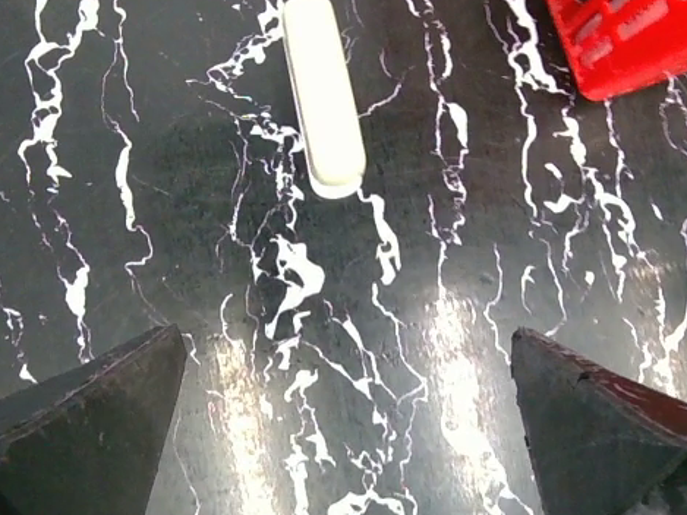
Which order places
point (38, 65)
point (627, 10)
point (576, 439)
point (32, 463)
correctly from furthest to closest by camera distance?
1. point (38, 65)
2. point (627, 10)
3. point (576, 439)
4. point (32, 463)

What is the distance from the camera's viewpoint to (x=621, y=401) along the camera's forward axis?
92 millimetres

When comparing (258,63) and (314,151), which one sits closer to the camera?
(314,151)

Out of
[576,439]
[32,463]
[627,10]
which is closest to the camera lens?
[32,463]

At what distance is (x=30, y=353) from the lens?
31.9 cm

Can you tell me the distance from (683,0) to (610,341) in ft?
0.62

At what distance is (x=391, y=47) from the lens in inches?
13.40

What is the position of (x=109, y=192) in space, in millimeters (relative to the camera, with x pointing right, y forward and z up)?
(-133, 326, 37)

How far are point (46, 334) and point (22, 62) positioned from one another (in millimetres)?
156

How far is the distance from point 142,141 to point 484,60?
0.679 feet

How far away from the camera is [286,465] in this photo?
32.4 centimetres

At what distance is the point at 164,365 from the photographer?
136 mm

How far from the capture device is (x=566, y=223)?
0.34 metres

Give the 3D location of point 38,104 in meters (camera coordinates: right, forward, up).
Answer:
(-0.174, 0.327, 0.087)

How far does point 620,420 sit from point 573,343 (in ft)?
0.88

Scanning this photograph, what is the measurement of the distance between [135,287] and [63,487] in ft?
0.81

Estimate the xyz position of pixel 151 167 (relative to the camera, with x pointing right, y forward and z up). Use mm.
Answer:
(-110, 329, 52)

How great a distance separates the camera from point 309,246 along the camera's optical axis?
331mm

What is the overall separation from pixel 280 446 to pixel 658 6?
29.3cm

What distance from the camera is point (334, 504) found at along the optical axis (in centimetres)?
32.4

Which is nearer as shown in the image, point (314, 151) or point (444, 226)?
point (314, 151)

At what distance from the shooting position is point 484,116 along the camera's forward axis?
34.1 centimetres
